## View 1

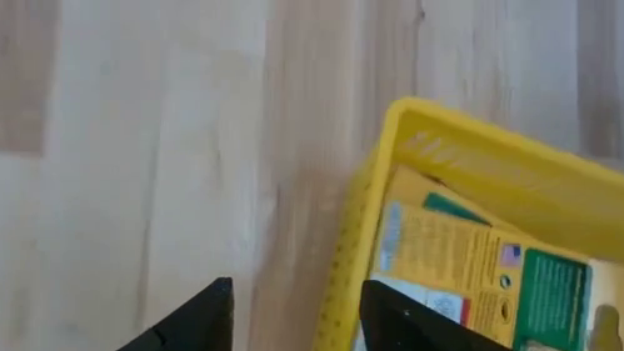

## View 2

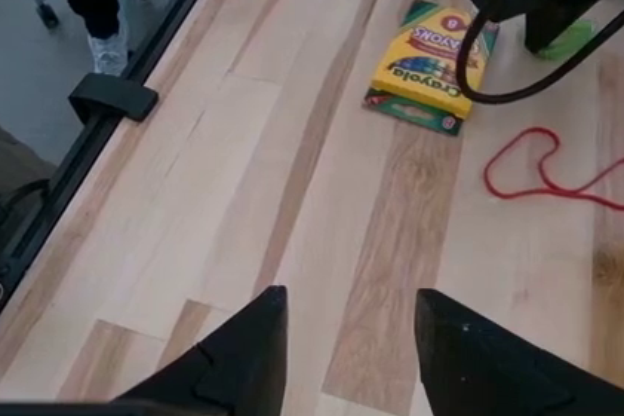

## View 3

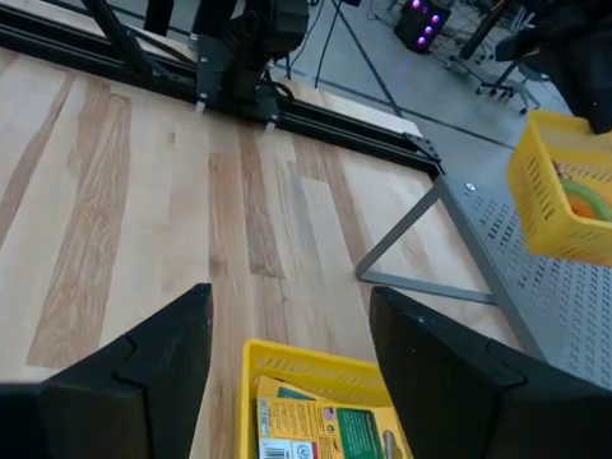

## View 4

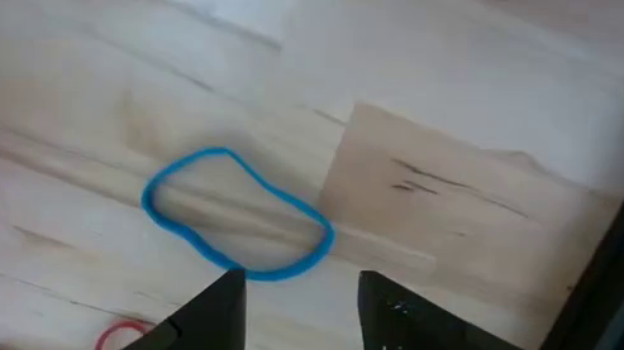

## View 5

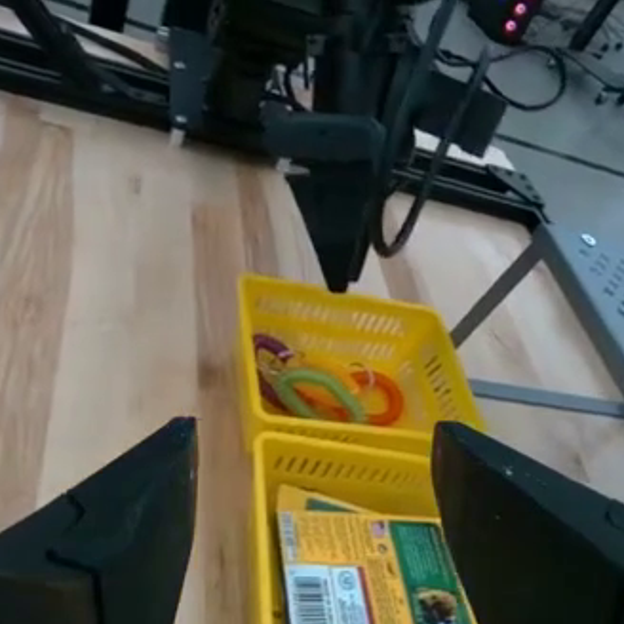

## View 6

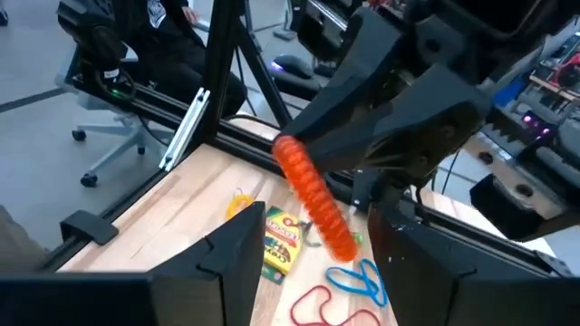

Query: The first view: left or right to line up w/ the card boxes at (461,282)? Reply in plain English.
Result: The side of the gripper that the card boxes at (461,282) is on is the right.
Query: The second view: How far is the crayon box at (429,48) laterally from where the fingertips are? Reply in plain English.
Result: The sideways correction needed to align the end effector with the crayon box at (429,48) is 7.9 cm to the right.
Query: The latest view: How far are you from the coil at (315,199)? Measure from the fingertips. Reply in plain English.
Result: The separation between the fingertips and the coil at (315,199) measures 1.0 cm.
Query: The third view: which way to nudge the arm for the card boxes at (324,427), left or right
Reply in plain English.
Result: Relative to the gripper, the card boxes at (324,427) is on the right.
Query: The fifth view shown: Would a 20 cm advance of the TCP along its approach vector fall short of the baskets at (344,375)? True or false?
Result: true
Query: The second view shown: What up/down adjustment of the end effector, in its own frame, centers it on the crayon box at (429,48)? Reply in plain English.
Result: On the wrist cam picture, the crayon box at (429,48) is away from where the fingers aim, vertically, by 5.3 cm up.
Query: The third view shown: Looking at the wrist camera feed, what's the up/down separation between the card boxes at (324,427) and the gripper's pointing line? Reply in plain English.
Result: Measured in the wrist cam image, the card boxes at (324,427)'s vertical distance from the end effector's aim line is 18.4 cm down.
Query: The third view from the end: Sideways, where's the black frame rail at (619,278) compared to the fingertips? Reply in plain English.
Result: Seen from the wrist camera, the black frame rail at (619,278) is offset from the fingertips by 11.6 cm to the right.
